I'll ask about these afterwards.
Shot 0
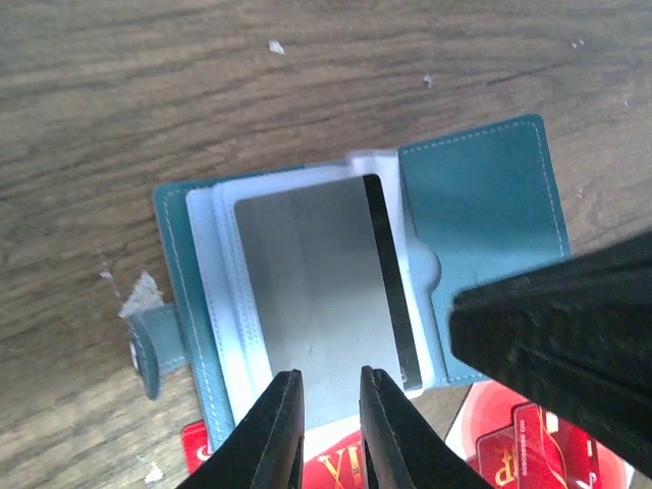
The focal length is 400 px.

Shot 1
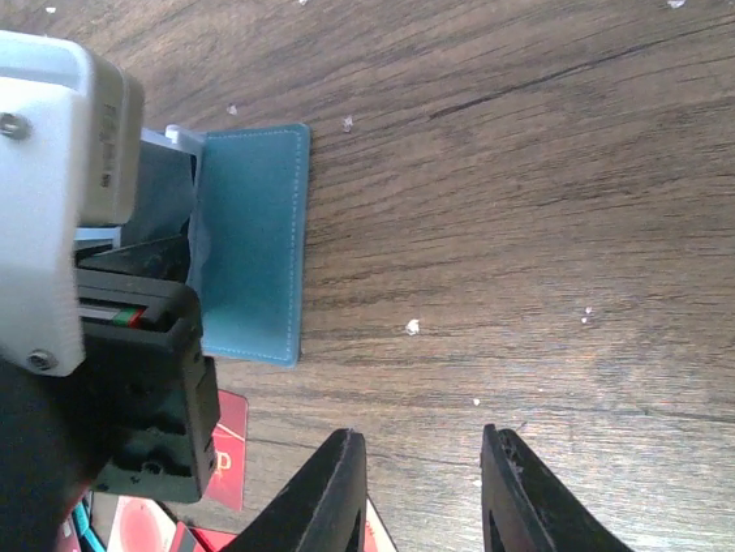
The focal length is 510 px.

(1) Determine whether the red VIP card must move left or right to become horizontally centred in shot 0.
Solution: left
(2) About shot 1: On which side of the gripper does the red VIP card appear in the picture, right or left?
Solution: left
